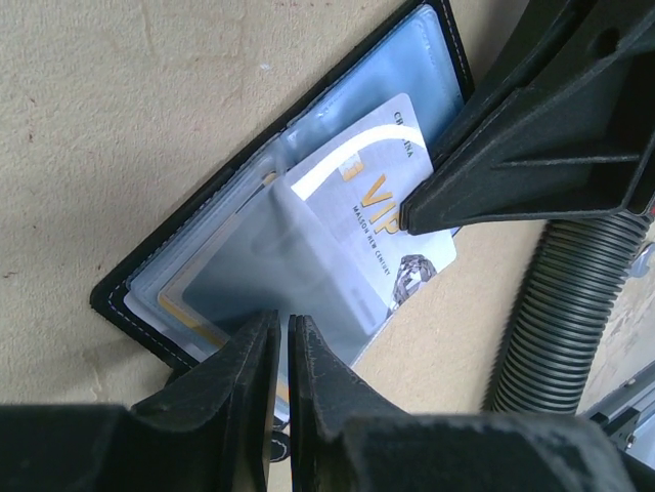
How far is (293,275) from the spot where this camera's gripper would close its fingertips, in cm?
1.6

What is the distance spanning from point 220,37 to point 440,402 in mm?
234

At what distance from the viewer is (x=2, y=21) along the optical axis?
94mm

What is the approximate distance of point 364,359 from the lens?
0.21 m

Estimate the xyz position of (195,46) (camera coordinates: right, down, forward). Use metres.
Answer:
(-0.037, -0.055, 0.121)

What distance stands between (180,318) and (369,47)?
0.11 m

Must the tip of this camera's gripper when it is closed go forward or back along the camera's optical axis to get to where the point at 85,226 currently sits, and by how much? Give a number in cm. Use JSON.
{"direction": "back", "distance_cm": 3.0}

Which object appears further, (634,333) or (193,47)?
(634,333)

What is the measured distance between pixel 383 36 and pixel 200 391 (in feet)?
0.43

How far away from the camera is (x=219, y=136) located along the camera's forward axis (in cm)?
13.3

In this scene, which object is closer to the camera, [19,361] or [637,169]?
[19,361]

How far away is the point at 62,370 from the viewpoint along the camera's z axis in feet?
0.41

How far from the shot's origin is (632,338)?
0.47 m

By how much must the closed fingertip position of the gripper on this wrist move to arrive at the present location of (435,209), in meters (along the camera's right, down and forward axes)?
(0.055, -0.039, 0.019)

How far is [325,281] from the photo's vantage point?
0.16 m

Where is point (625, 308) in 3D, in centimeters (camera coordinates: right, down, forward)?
(27.9, 5.8, 42.6)

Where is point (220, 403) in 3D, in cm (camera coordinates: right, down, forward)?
(-1.8, 2.6, 7.3)

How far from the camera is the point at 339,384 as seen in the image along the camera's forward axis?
85 mm

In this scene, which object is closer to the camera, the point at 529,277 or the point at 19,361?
the point at 19,361

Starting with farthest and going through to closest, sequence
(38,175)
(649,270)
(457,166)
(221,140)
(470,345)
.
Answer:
1. (649,270)
2. (470,345)
3. (457,166)
4. (221,140)
5. (38,175)

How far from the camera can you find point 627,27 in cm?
12.8

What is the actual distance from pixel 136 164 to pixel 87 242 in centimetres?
2.6

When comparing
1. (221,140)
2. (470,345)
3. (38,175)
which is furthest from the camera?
(470,345)

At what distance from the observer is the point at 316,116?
14.4cm

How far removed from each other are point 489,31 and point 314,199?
0.369ft

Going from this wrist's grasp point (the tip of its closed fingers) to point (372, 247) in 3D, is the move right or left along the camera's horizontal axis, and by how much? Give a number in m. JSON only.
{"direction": "right", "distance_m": 0.032}

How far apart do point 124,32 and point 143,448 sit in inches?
4.19
